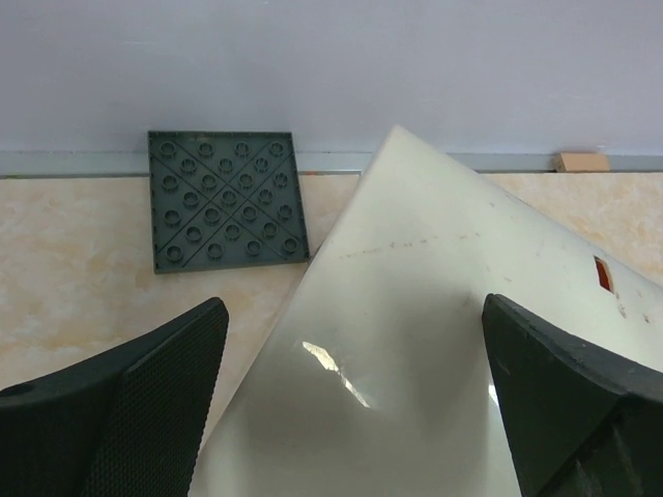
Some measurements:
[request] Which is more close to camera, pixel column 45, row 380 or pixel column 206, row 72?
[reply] Pixel column 45, row 380.
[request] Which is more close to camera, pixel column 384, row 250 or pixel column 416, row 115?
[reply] Pixel column 384, row 250.
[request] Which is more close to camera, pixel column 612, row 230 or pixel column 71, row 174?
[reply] Pixel column 71, row 174.
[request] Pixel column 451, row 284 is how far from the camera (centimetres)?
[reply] About 14.9 centimetres.
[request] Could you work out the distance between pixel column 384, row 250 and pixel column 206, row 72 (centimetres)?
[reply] About 26.2 centimetres.
